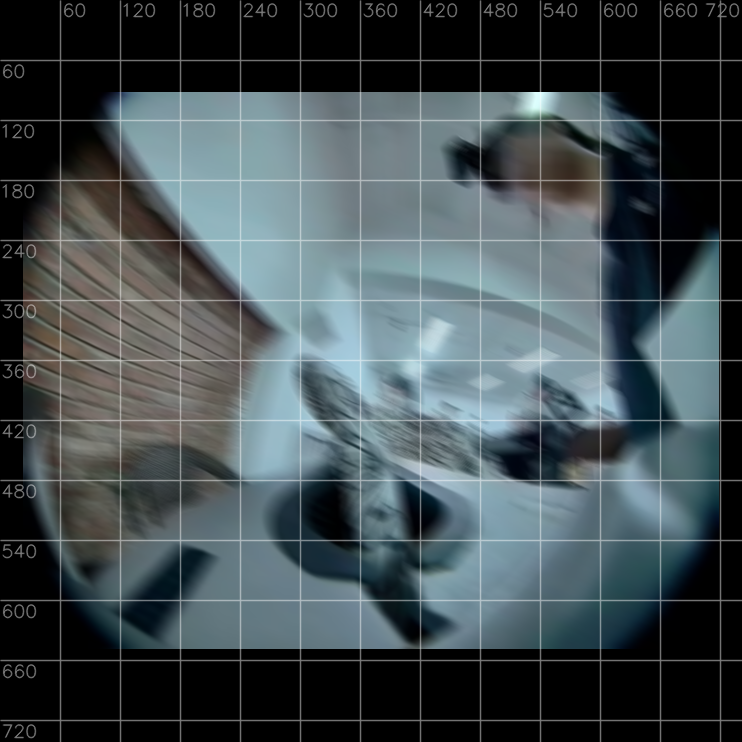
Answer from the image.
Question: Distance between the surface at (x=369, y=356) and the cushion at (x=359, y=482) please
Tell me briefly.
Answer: The distance is about 4.87 meters.

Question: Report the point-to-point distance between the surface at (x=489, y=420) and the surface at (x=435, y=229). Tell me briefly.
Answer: Somewhere around 6.04 meters.

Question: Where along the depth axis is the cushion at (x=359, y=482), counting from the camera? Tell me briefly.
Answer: I'd estimate 0.07 meters.

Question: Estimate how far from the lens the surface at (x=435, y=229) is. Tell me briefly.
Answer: I'd say 1.43 meters.

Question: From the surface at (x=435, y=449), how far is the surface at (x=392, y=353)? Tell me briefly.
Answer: Looks like 4.84 meters.

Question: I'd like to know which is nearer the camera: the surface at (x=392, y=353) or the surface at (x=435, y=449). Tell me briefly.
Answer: The surface at (x=435, y=449) is in front.

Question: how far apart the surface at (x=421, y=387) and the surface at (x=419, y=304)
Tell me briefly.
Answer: About 3.37 meters.

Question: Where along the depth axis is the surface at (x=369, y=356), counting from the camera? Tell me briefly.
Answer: 4.91 meters or so.

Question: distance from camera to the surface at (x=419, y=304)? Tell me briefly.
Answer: I'd estimate 2.96 meters.

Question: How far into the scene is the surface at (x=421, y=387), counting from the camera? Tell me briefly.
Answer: Looks like 5.66 meters.

